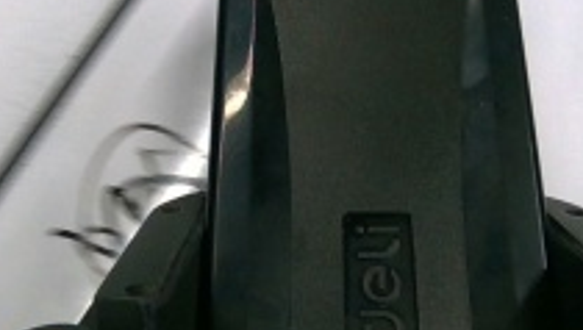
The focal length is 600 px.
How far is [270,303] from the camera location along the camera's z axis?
0.073 metres

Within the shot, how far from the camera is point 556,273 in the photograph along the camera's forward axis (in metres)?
0.075

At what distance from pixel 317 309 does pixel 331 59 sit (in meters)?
0.035

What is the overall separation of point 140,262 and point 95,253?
48 mm

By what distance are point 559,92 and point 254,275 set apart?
3.39 inches

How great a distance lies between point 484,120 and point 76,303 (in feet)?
0.265

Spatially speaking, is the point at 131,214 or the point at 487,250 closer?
the point at 487,250

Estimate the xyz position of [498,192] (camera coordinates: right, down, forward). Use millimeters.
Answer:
(27, 4, 79)

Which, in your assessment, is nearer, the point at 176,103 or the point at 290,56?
the point at 290,56

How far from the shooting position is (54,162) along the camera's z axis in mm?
124

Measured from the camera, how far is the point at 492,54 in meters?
0.087

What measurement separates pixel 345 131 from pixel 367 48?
13 mm

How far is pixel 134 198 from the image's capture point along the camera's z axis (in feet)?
0.397

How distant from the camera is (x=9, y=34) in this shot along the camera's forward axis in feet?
0.454

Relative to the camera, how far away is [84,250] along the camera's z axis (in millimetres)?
117

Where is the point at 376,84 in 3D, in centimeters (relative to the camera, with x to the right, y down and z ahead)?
(1.2, -1.1, 8.4)

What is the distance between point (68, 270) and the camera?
0.381 feet

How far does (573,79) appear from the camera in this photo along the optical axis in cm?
12.8

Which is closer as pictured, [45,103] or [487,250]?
[487,250]

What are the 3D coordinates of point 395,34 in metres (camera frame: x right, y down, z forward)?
(0.015, -0.019, 0.087)

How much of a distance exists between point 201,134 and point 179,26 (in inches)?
1.06
